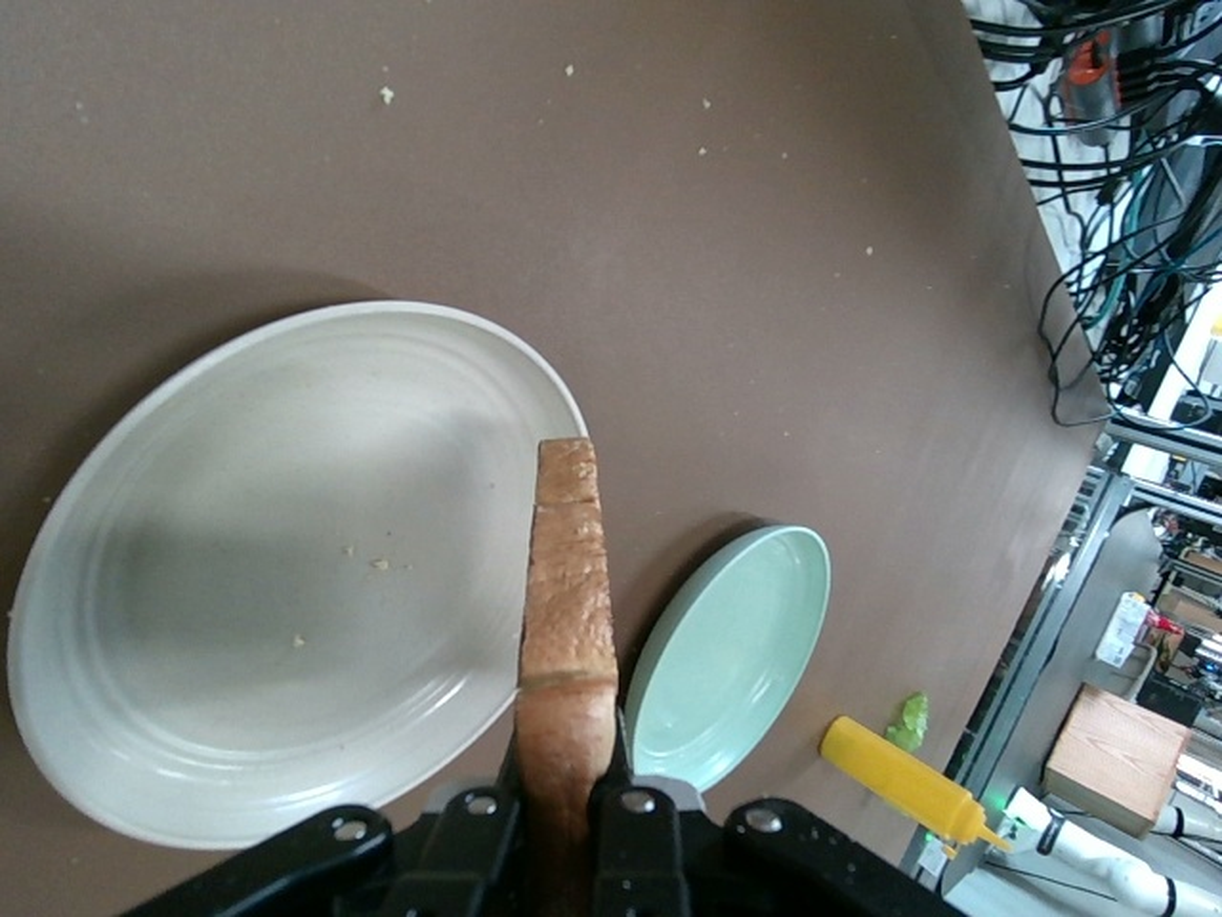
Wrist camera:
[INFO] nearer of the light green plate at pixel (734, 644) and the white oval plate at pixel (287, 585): white oval plate
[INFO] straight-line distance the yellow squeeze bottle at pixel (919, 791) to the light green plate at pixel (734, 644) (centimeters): 35
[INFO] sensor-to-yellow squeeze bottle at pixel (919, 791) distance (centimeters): 71
